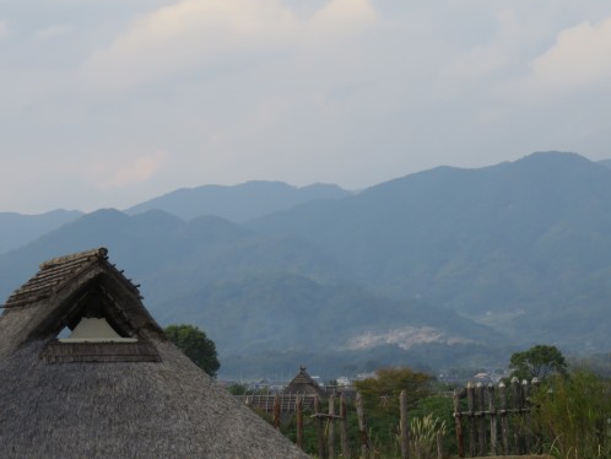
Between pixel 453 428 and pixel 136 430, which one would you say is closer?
pixel 136 430

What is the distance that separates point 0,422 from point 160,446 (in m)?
2.86

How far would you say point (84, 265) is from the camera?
25.2 meters

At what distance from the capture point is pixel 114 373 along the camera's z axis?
2406 centimetres

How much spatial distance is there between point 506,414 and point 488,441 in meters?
2.39

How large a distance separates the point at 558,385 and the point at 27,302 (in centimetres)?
1365

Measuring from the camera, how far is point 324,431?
30.5 meters

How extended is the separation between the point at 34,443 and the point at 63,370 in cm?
219

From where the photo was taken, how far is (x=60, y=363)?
24.1m

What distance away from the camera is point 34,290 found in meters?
27.0

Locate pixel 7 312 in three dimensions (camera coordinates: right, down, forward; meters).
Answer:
(-6.88, 1.92, 28.84)

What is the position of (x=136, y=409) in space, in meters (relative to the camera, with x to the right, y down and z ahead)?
(-3.13, 3.33, 23.15)

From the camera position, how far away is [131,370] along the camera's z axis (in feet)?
79.5

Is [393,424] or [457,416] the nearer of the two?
[457,416]

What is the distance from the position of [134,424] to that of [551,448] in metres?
8.31

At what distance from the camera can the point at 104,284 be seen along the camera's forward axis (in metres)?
25.4

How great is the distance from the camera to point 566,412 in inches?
684

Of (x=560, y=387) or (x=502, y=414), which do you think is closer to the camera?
(x=560, y=387)

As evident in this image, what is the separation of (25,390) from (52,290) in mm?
2982

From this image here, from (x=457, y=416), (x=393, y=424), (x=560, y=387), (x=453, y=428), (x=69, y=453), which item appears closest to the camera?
(x=560, y=387)

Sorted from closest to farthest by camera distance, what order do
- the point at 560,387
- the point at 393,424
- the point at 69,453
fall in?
the point at 560,387
the point at 69,453
the point at 393,424

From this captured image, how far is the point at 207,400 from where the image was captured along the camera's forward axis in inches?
949

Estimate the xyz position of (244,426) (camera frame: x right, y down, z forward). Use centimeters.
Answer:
(-115, 371, 2357)
